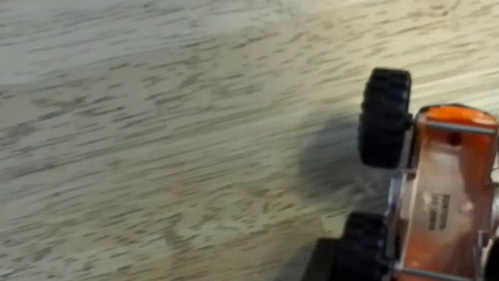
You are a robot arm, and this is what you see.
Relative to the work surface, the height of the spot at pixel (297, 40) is 0.0 centimetres.
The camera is 18.0 centimetres above the work surface.
